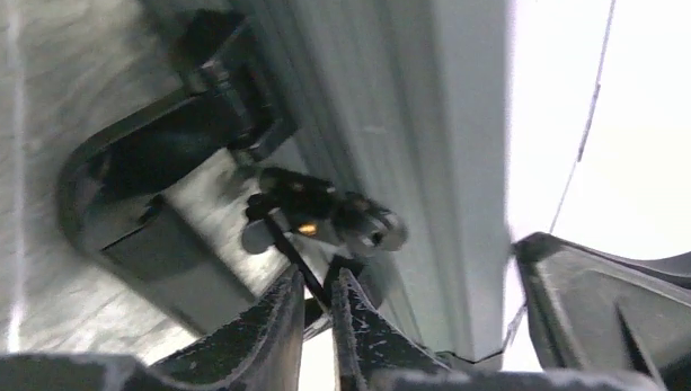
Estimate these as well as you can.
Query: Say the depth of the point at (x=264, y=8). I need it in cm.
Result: 11 centimeters
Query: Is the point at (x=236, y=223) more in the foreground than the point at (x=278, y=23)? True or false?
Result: False
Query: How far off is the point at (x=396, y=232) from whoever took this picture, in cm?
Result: 16 centimeters
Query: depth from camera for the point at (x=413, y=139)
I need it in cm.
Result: 12 centimeters
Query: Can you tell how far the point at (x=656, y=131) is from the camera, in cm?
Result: 44 centimeters
